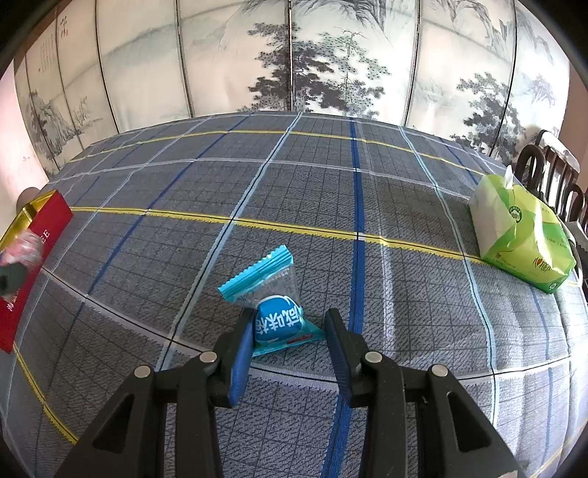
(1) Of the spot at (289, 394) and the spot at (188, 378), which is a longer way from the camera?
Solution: the spot at (289, 394)
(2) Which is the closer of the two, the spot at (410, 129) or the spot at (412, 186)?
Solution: the spot at (412, 186)
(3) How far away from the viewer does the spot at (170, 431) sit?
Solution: ~0.084 meters
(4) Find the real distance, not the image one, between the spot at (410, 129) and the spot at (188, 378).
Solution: ~0.521 meters
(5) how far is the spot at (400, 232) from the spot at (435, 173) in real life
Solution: ~0.161 meters
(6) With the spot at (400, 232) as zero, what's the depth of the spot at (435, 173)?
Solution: ~0.075 meters
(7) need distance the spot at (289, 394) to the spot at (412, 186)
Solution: ~0.237 meters
